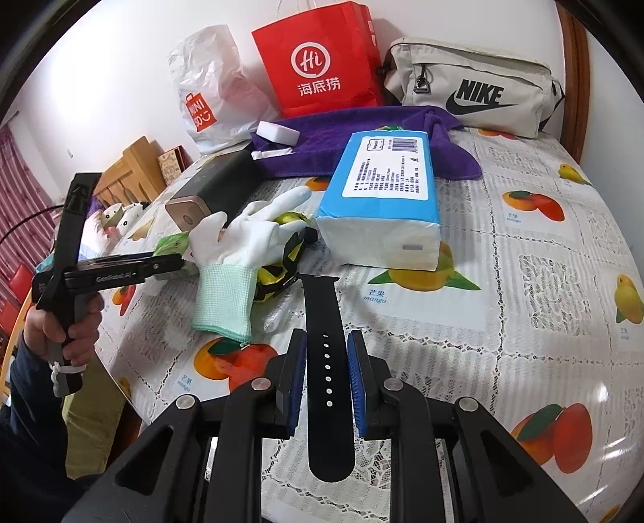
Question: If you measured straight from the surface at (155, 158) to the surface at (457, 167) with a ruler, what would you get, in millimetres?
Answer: 1123

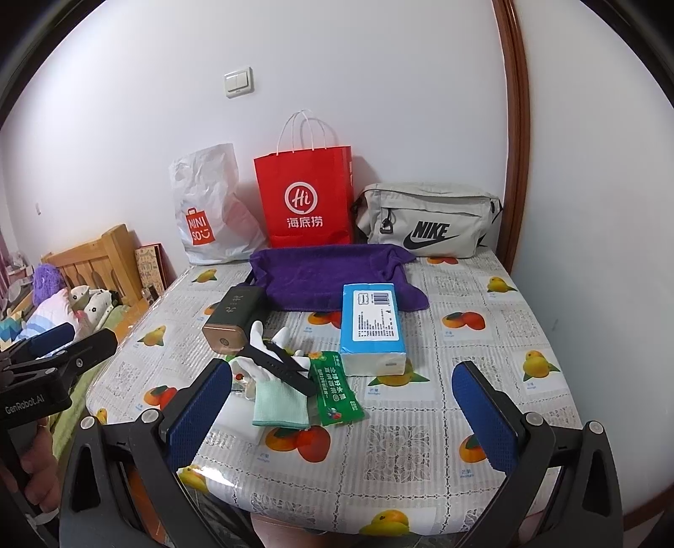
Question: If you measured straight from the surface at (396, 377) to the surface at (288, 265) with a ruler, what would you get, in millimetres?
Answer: 401

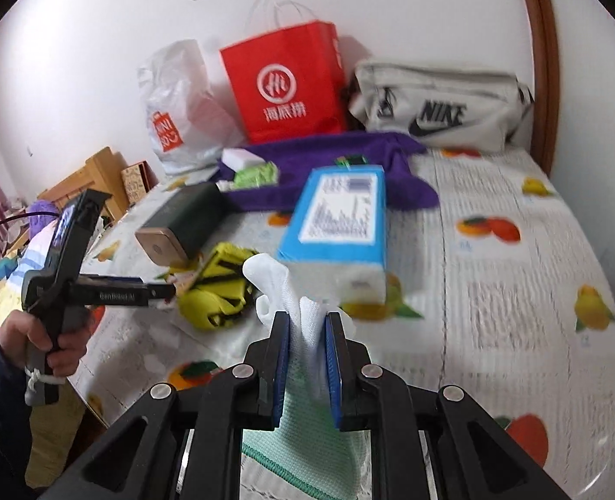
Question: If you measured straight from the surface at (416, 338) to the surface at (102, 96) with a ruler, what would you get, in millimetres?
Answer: 1230

